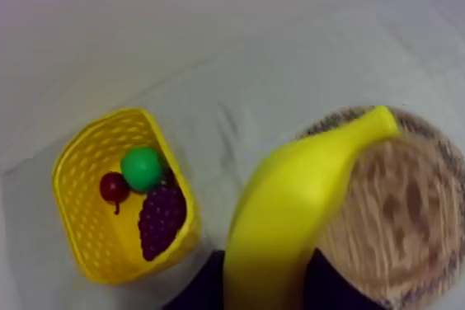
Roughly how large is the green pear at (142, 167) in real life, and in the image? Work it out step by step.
Real span ≈ 6.5 cm
Opposite edges: (133, 148), (152, 187)
Span in the image = √((152 - 133)² + (187 - 148)²) = 43 px
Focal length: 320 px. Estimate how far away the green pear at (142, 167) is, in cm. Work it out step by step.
Depth = focal length × real span / span in the image = 320 × 6.5 / 43 = 48.4 cm
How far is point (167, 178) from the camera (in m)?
0.464
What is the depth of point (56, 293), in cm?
45.3
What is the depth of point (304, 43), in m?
0.566
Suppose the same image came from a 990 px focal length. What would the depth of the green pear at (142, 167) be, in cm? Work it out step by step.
Depth = focal length × real span / span in the image = 990 × 6.5 / 43 = 149.7 cm
